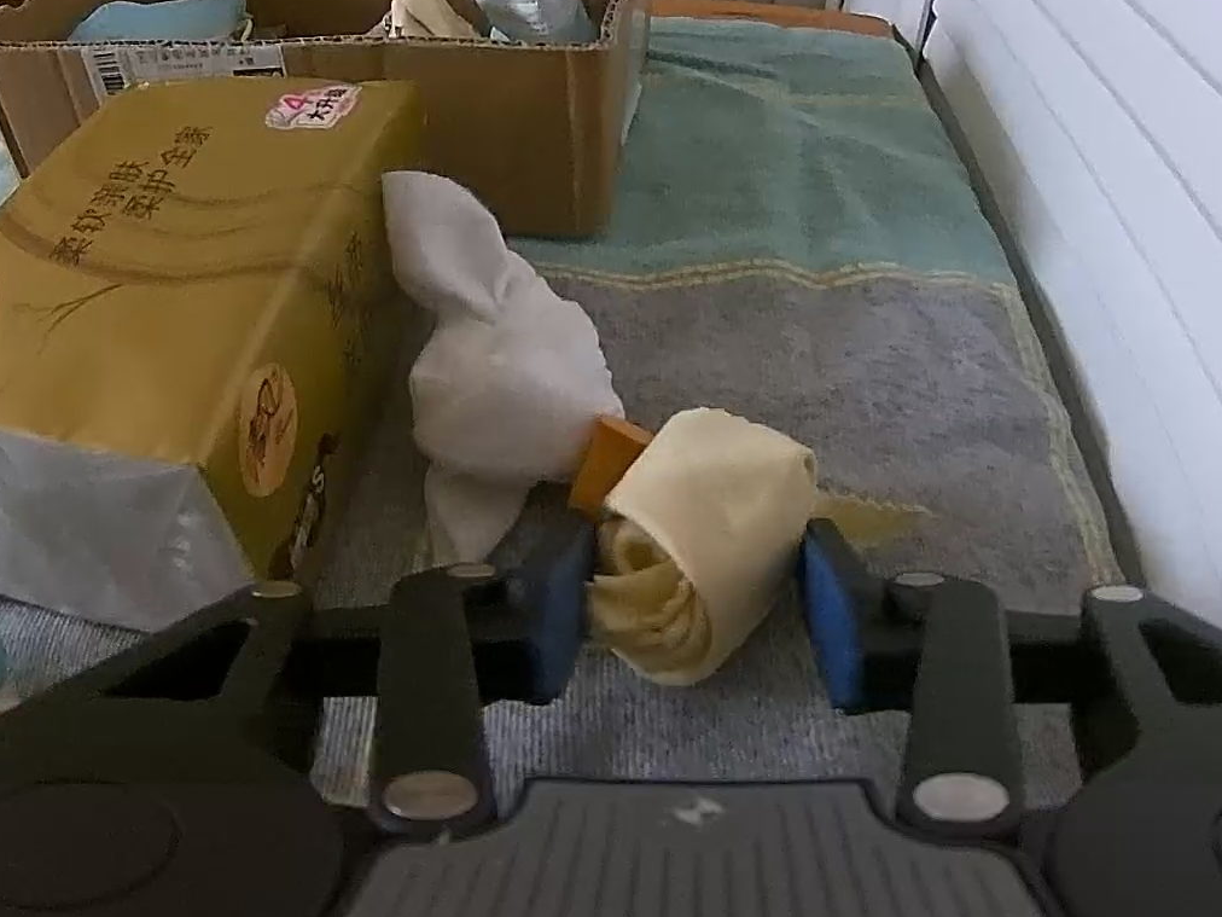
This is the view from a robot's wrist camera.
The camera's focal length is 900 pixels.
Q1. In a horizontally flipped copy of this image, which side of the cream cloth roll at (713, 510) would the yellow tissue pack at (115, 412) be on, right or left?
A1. right

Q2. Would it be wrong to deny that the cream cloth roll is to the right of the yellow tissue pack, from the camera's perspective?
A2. yes

